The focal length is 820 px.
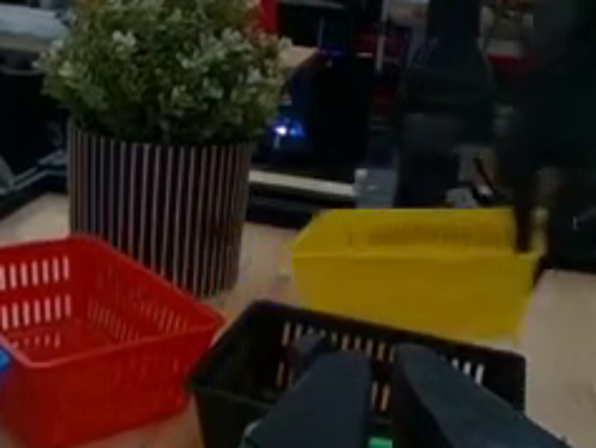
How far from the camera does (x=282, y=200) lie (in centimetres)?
89.8

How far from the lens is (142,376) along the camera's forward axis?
438 millimetres

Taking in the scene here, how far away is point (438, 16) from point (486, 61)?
0.060 metres

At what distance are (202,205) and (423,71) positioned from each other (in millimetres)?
239

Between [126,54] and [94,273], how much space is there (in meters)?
0.148

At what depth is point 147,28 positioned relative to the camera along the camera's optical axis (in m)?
0.552

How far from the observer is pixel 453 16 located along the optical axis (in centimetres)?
70.1

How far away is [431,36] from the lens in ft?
2.325

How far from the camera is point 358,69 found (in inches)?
119.20

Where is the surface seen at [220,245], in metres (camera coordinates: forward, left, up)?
(0.632, 0.060, -0.017)

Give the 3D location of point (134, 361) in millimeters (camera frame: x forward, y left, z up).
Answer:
(430, 86, -73)

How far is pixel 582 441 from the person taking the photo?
0.495 meters

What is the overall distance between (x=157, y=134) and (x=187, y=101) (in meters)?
0.038

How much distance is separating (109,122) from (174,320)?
16.8 cm

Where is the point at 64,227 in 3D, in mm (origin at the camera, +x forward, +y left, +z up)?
(728, 207, -4)

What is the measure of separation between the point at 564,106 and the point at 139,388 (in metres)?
0.288

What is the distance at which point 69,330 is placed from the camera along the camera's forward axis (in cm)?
54.5

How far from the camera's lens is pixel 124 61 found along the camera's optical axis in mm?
548
